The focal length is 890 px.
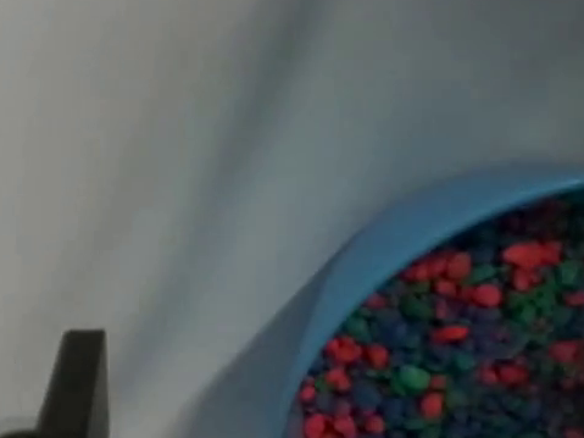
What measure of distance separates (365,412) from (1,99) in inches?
5.91

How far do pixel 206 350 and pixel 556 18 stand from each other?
5.97 inches

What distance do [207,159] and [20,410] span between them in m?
0.12

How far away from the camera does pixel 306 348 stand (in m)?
0.26

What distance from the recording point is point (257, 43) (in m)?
0.26

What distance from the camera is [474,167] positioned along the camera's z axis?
0.29 metres

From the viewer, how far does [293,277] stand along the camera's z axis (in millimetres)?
299

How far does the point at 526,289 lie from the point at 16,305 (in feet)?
0.52

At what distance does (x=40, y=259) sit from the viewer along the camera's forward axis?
276mm

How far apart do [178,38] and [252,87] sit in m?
0.03

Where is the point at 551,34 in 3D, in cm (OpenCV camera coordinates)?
(7.4, -5.3, 27.4)

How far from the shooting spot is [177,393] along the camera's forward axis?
1.034 ft

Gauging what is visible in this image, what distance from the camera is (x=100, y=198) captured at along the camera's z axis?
270 mm

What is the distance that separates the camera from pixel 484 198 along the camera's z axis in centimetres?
25.7

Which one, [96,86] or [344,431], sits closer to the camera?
[96,86]

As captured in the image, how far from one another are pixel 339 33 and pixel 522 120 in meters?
0.07

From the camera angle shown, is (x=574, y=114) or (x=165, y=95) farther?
(x=574, y=114)

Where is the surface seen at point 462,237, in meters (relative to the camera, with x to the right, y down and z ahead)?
(0.049, 0.006, 0.269)

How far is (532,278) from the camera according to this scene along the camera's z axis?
275 mm

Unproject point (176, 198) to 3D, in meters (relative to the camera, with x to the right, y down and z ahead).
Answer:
(-0.036, -0.006, 0.275)

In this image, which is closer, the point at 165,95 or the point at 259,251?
the point at 165,95
